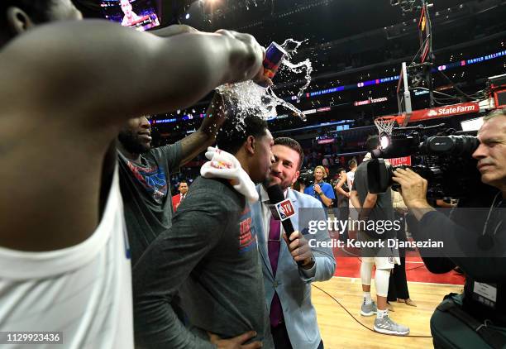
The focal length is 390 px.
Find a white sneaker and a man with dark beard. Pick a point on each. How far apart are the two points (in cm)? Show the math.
White sneaker: pixel (390, 327), depth ≈ 332.6 cm
Man with dark beard: pixel (155, 174), depth ≈ 207.1 cm
Difference in the image plane ≈ 215.6 cm
Depth difference = 332.6 − 207.1 = 125.5 cm
Straight-line distance = √(difference in the image plane² + depth difference²) = √(215.6² + 125.5²) = 249.5 cm
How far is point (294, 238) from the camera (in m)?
1.823
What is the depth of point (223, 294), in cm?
146.5
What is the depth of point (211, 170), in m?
1.451
